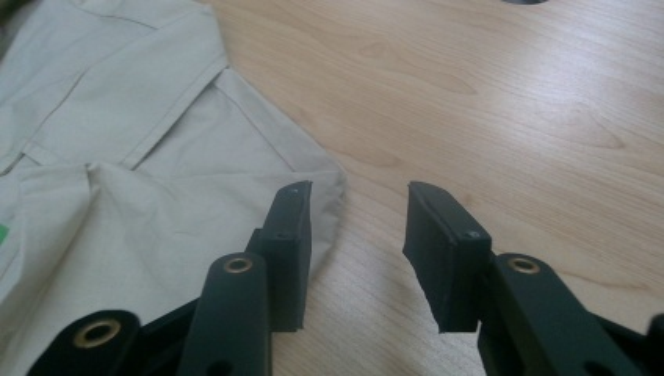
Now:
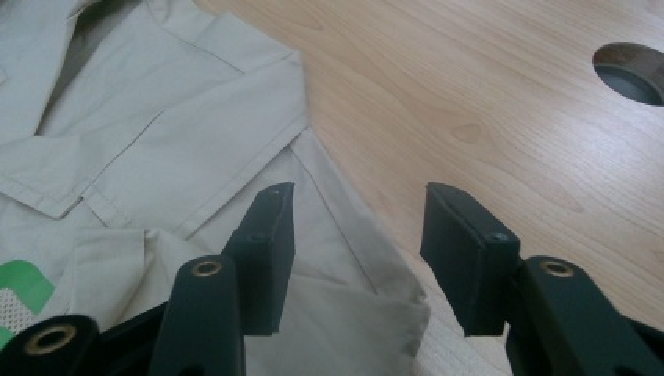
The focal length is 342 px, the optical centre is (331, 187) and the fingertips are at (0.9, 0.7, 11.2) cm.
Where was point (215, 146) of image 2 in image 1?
[142, 91]
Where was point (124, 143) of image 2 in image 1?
[56, 100]
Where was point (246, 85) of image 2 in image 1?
[162, 37]
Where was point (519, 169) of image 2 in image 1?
[420, 71]
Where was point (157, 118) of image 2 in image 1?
[83, 75]
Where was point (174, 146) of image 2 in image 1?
[104, 96]
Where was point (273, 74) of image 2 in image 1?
[186, 24]
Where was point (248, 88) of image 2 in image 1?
[164, 39]
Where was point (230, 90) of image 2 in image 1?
[148, 42]
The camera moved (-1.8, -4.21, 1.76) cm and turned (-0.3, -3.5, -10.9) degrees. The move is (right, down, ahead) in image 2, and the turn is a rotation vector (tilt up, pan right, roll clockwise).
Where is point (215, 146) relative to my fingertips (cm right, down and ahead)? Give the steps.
Match in image 1: (142, 91)
Lens distortion: small
Without the rotation = (142, 91) rotated by (0.3, 3.5, 10.9) degrees = (189, 61)
Shift in y = 61 - 146 = -85 px
Pixels from centre = 61 - 187 = -126 px
Depth = (focal length · move down - pixels from centre · move ahead) / shift = (342 · (-4.21) - (-126) · 1.76) / (-85) = (-1439.82 - (-221.76)) / (-85) = -1218.06 / (-85) = 14.3 cm
Right of the camera = (x - centre x) · depth / focal length = (215 - 331) · 14.3 / 342 = -4.9 cm
Down from the camera = (y - centre y) · depth / focal length = (146 - 187) · 14.3 / 342 = -1.7 cm
From the fingertips = (right, down, depth) - fingertips = (-4.9, -1.7, 14.3) - (0.9, 0.7, 11.2) = (-5.8, -2.4, 3.1) cm
Between the fingers? no
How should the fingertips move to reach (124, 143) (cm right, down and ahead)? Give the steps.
Match in image 1: (56, 100)
Lens distortion: small
Without the rotation = (56, 100) rotated by (0.3, 3.5, 10.9) degrees = (109, 56)
Shift in y = 56 - 143 = -87 px
Pixels from centre = 56 - 187 = -131 px
Depth = (focal length · move down - pixels from centre · move ahead) / shift = (342 · (-4.21) - (-131) · 1.76) / (-87) = (-1439.82 - (-230.56)) / (-87) = -1209.26 / (-87) = 13.9 cm
Right of the camera = (x - centre x) · depth / focal length = (124 - 331) · 13.9 / 342 = -8.4 cm
Down from the camera = (y - centre y) · depth / focal length = (143 - 187) · 13.9 / 342 = -1.8 cm
From the fingertips = (right, down, depth) - fingertips = (-8.4, -1.8, 13.9) - (0.9, 0.7, 11.2) = (-9.3, -2.5, 2.7) cm
Between the fingers? no
